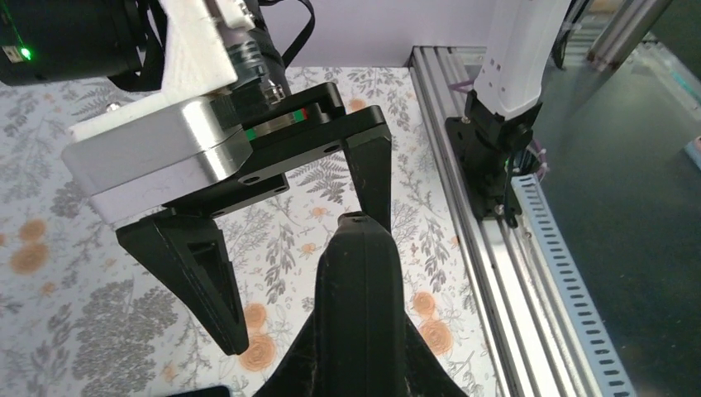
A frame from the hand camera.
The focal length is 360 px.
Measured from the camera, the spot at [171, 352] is 0.386 m away.
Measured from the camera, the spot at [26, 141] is 0.528 m away.
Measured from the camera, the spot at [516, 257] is 0.482 m away.
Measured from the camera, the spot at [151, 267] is 0.158 m away.
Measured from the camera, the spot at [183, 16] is 0.093 m away.
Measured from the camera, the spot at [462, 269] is 0.470 m away.
